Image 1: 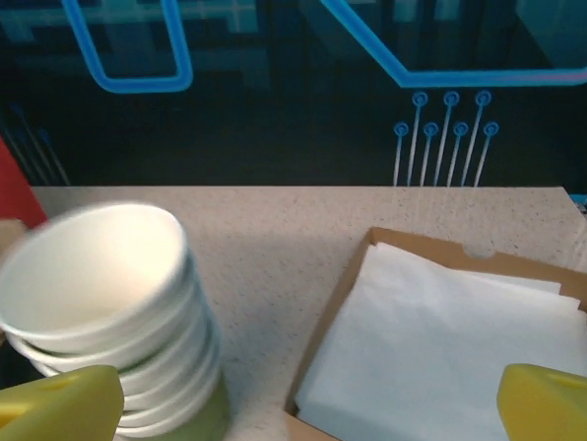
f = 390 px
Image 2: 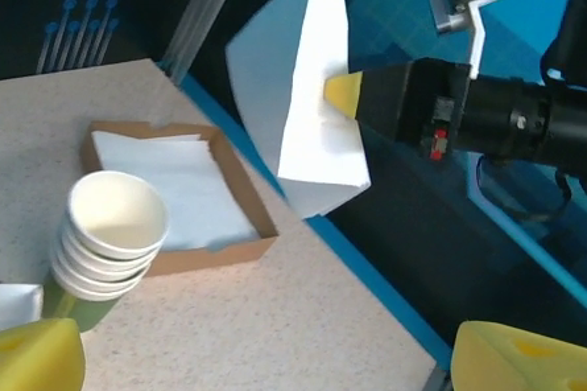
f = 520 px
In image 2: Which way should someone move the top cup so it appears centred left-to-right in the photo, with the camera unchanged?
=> Right.
